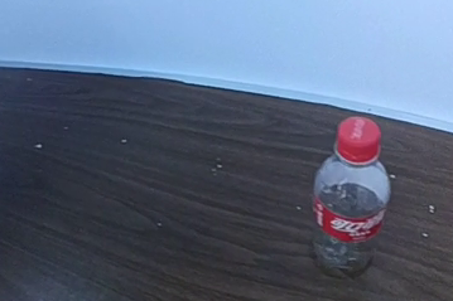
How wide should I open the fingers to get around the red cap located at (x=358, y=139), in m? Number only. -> 0.029
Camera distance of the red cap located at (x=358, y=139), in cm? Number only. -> 27.5
